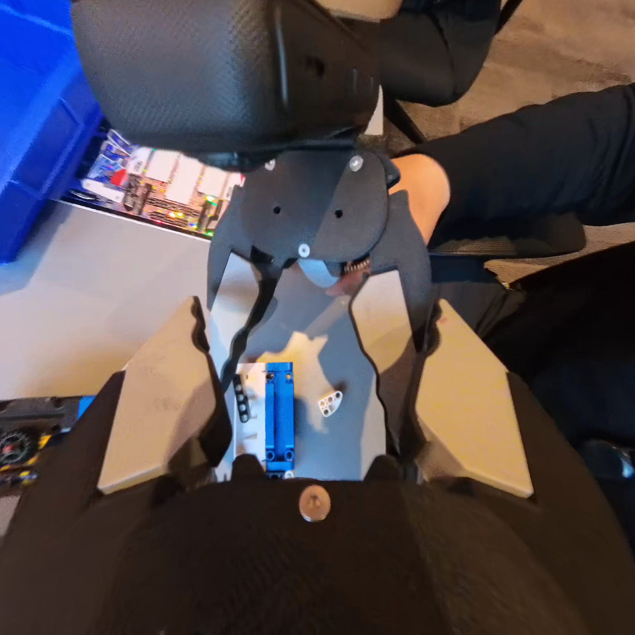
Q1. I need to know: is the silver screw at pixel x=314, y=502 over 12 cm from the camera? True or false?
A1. False.

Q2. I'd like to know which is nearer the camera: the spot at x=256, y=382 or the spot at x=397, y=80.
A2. The spot at x=256, y=382.

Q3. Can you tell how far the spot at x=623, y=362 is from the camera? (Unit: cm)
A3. ~20 cm.

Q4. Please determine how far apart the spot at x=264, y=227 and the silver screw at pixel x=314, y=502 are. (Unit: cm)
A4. ~12 cm.

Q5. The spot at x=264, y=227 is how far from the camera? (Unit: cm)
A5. ~13 cm.

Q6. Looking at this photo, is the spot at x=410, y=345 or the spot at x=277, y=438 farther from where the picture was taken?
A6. The spot at x=277, y=438.

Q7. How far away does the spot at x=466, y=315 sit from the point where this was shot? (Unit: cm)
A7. ~37 cm.

